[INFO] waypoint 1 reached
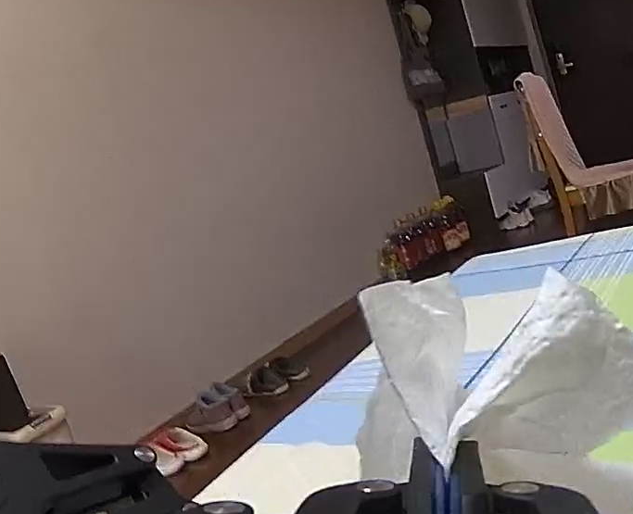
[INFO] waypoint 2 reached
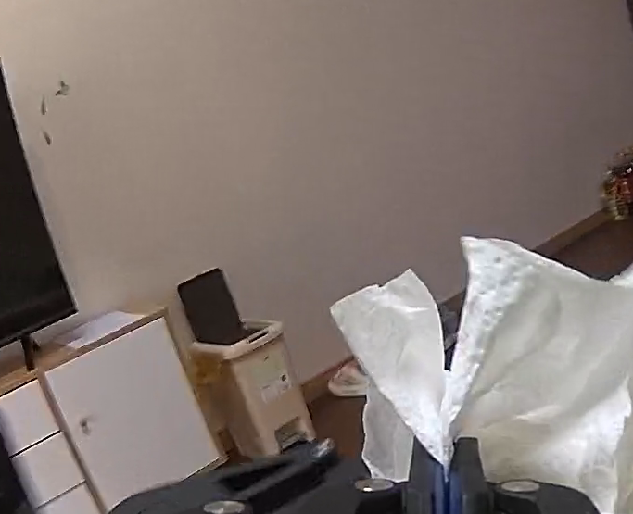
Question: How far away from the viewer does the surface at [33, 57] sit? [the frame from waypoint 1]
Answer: ~8.3 ft

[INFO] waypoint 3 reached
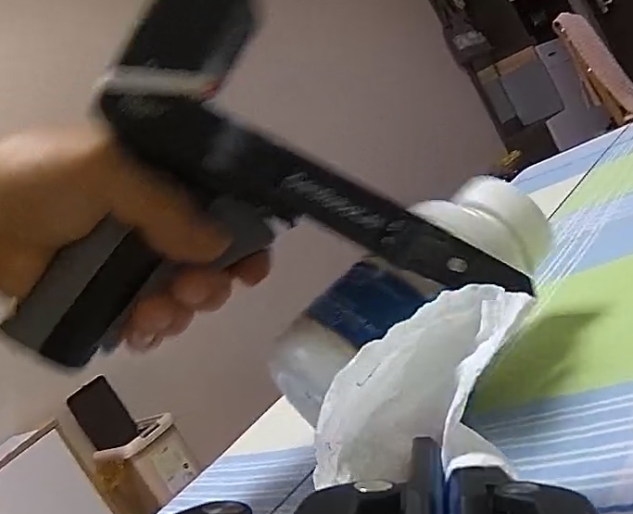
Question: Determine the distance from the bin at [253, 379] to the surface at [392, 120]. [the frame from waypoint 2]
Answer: ~4.5 ft

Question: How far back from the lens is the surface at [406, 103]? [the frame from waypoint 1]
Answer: ~15.7 ft

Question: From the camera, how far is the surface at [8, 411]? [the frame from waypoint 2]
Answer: ~5.5 ft

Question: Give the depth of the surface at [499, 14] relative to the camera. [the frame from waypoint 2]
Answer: ~11.3 ft

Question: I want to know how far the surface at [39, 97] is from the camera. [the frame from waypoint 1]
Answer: ~8.3 ft

